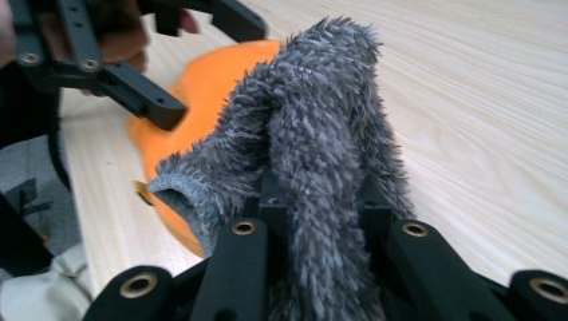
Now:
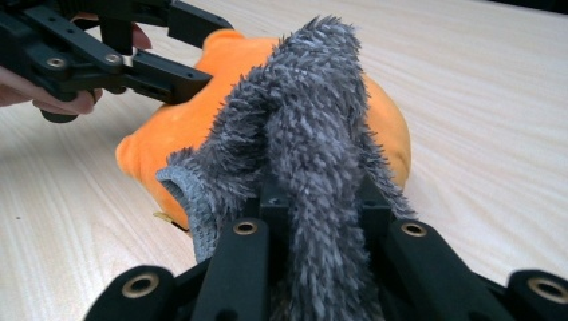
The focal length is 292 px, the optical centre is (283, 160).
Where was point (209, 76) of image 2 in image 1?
moved
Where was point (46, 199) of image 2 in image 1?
[129, 151]
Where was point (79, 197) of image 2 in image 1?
hidden
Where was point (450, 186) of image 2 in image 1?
[513, 163]
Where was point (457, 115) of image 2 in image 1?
[531, 92]
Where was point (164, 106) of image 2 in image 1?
moved
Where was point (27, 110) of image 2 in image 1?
hidden
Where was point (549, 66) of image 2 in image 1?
out of view
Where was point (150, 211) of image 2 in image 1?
hidden
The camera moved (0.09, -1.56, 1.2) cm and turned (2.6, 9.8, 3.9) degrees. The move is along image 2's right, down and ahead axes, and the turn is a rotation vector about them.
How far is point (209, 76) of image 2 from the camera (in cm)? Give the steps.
Match in image 1: it moved, so can't triangulate
Depth ≈ 15.1 cm
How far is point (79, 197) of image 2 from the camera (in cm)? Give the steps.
Match in image 1: hidden, so can't triangulate
Depth ≈ 21.4 cm
